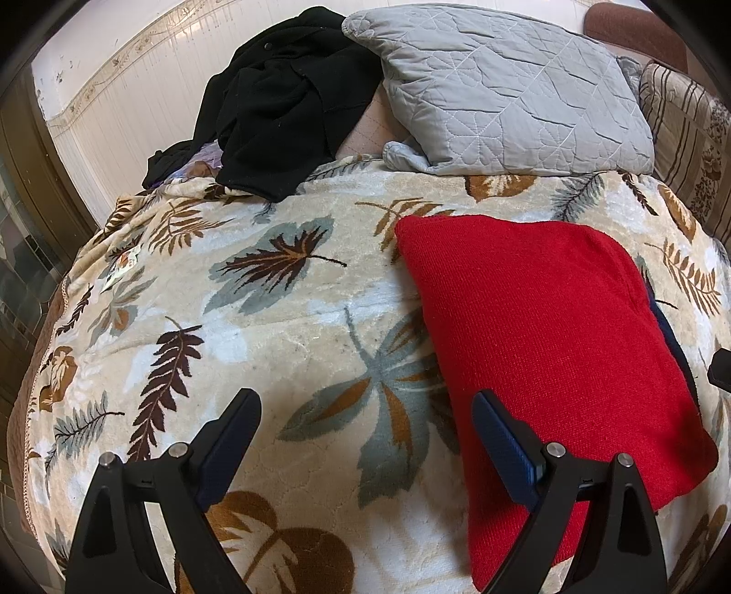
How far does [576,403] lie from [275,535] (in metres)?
0.180

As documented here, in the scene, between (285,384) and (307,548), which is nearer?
(307,548)

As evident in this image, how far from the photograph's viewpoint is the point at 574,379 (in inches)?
3.90

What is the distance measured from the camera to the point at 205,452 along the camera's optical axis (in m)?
0.067

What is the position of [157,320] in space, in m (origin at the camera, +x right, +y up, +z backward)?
(-0.231, -0.007, -0.252)

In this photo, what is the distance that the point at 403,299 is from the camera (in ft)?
0.755

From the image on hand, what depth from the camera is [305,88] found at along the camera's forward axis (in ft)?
1.109

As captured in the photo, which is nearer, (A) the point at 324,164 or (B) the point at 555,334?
(B) the point at 555,334

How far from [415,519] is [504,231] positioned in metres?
0.202

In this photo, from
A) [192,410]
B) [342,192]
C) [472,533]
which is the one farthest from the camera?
[342,192]

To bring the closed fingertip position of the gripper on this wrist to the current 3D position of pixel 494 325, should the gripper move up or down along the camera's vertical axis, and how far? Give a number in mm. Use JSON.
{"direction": "up", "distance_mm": 29}

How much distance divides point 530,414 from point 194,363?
0.247 meters

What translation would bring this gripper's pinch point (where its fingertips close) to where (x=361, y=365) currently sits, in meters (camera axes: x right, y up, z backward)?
(-0.002, -0.002, -0.068)

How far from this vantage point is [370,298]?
0.235m

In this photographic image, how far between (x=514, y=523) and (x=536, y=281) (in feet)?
0.420

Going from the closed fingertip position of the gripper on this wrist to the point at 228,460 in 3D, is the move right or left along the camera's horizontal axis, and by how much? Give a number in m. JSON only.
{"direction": "left", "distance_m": 0.045}

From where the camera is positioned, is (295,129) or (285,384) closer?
(285,384)

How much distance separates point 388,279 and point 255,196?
299mm

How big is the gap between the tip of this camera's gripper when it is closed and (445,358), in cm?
4.7

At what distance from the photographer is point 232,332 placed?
22.8 cm

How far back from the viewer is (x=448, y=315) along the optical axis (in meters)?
0.150

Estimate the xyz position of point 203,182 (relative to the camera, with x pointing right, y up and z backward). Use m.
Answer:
(-0.276, 0.225, -0.383)

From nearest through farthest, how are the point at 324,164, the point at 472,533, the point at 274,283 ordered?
the point at 472,533
the point at 274,283
the point at 324,164

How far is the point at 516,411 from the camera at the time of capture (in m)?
0.103

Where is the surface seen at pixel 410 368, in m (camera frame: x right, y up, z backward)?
(0.032, -0.038, -0.193)

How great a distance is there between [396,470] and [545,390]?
9.9 cm

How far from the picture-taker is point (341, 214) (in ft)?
1.029
